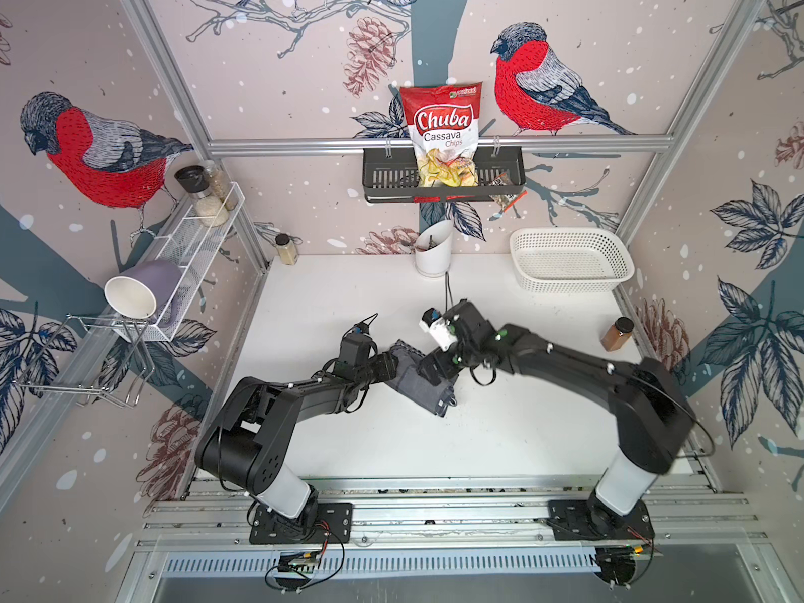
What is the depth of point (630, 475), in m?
0.550
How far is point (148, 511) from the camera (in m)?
0.764
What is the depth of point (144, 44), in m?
0.757
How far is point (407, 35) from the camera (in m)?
0.802
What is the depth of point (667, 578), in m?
0.697
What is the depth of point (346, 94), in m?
0.887
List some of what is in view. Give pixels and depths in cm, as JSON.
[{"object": "purple white cup", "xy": [136, 293], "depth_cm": 61.9}, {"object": "small yellow spice jar", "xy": [287, 247], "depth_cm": 118.3}, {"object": "white perforated plastic basket", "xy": [547, 260], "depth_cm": 123.1}, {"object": "black lid spice jar", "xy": [195, 180], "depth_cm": 79.1}, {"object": "red handled brush", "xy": [498, 215], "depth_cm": 117.8}, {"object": "wire cup holder rack", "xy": [97, 357], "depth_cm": 60.1}]
